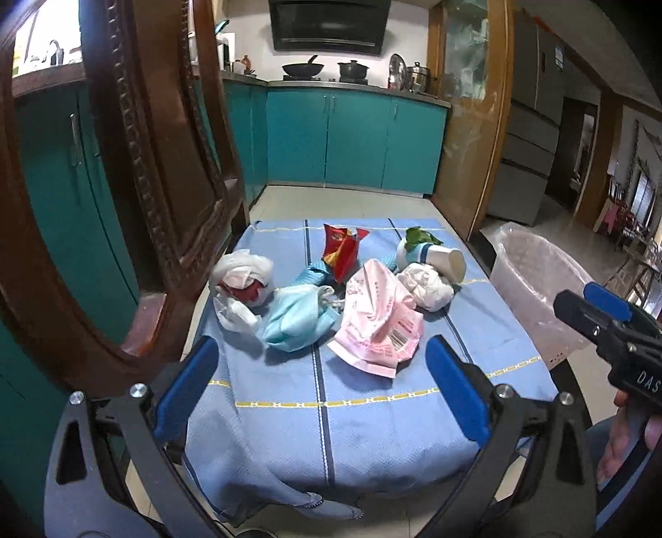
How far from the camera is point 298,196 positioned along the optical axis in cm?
172.5

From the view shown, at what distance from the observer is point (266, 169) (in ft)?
5.80

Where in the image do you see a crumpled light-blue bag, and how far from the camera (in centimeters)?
(296, 318), 25.3 centimeters

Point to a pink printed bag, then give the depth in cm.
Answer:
[378,327], 24.9 cm

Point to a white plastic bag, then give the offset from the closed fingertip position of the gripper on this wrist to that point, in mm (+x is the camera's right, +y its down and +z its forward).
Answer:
[240, 285], offset (-89, -15, 141)

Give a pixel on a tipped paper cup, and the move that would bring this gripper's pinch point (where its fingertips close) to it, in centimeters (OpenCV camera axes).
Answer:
(442, 258), offset (15.4, -4.7, 16.7)

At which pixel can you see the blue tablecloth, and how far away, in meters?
(372, 397), 0.230 meters

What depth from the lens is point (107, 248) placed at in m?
0.42

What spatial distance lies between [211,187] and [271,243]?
167 mm

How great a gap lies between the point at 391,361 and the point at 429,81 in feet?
7.18

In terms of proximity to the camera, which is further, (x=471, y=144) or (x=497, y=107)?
(x=471, y=144)

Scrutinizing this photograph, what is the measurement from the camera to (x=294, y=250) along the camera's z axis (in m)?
0.42

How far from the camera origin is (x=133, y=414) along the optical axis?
1.91 inches

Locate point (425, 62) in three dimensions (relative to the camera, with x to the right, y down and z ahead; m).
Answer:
(0.883, -1.746, 1.500)

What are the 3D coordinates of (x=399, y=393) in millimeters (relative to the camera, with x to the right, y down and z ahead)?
(81, 131, 235)

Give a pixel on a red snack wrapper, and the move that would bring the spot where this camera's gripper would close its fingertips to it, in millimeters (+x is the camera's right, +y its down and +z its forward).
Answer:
[341,250], offset (26, -57, 195)

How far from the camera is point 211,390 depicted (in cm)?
21.5

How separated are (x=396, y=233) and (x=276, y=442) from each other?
417 mm

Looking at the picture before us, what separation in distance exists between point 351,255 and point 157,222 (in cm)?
23.3

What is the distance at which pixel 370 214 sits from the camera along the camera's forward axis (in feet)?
5.18

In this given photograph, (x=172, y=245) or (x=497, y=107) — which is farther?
(x=497, y=107)

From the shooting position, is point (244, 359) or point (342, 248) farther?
point (342, 248)

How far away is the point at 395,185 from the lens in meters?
1.80
